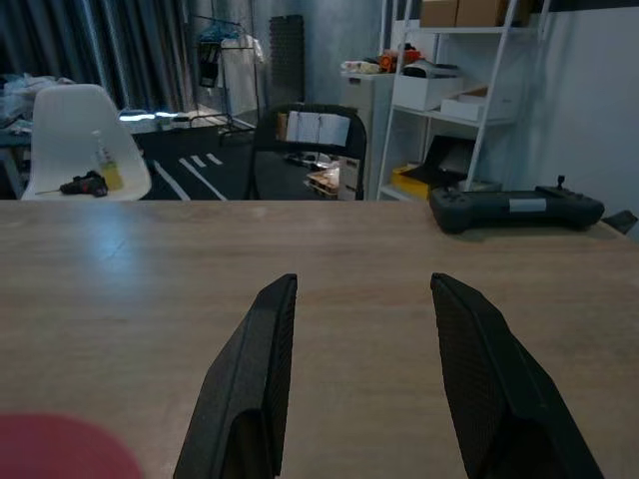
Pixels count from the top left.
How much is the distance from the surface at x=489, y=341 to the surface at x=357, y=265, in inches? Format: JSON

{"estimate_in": 13.2}

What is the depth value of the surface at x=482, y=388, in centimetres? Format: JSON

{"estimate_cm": 7.4}

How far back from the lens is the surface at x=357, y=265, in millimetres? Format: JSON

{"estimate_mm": 412}

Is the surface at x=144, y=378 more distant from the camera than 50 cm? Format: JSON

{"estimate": false}

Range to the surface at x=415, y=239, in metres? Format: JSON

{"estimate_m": 0.472}

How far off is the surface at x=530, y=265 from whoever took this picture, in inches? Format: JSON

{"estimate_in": 16.4}

